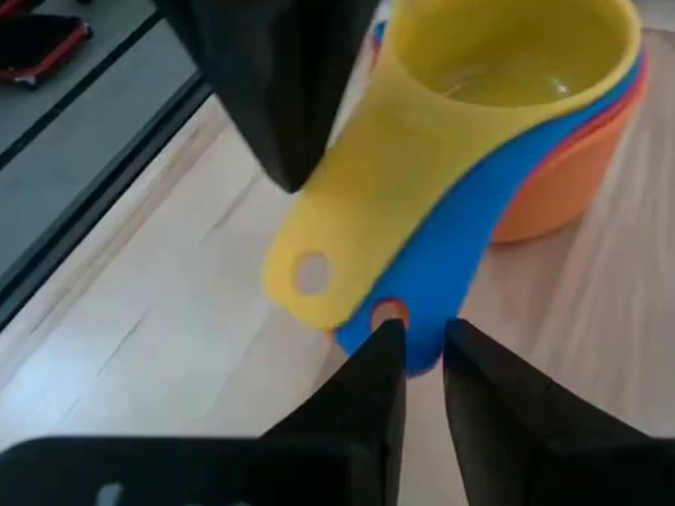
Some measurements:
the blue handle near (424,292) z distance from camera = 11.3 centimetres.
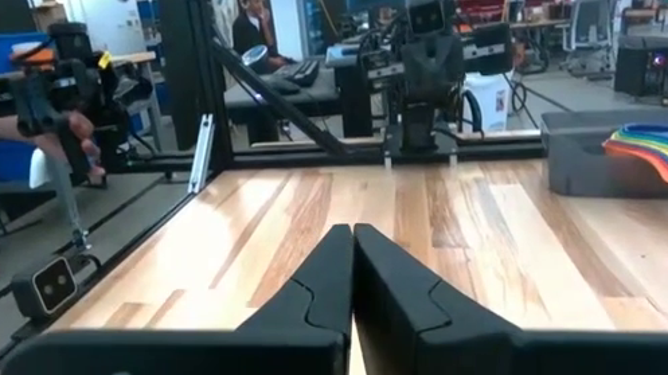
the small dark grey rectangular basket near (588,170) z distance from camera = 56.7 centimetres.
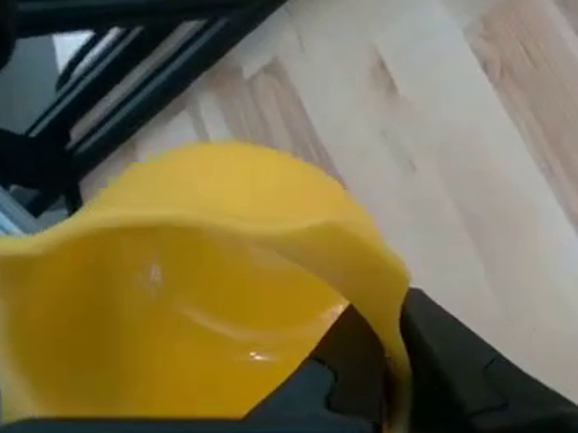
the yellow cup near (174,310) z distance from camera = 12.4 centimetres.
